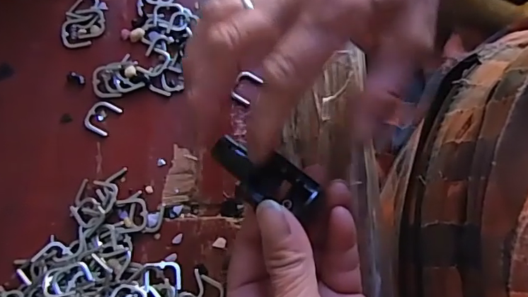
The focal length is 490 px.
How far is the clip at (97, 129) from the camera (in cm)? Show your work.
Edge pixels: (111, 103), (92, 132)
Physical size ≈ 2.0 cm
Size in pixels = sqrt((111 - 92)^2 + (132 - 103)^2) = 35 px
Depth = focal length * physical size / size in pixels = 490 * 2.0 / 35 = 28.0 cm
